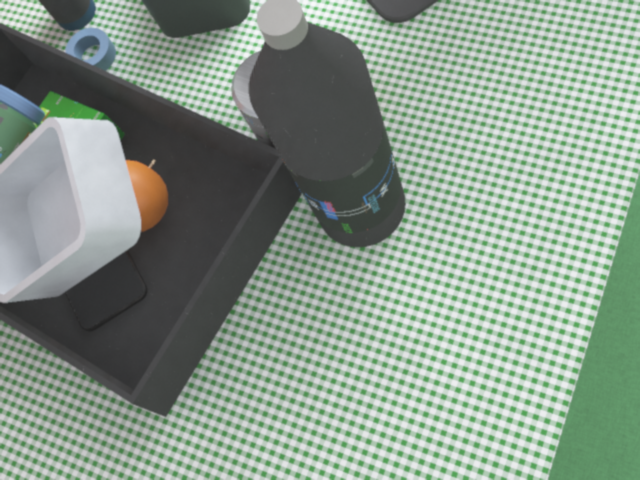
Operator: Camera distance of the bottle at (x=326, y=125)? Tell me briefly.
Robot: About 22.4 in.
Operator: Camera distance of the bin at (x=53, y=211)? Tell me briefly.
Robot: About 30.5 in.
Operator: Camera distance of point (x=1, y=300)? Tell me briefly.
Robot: About 29.6 in.
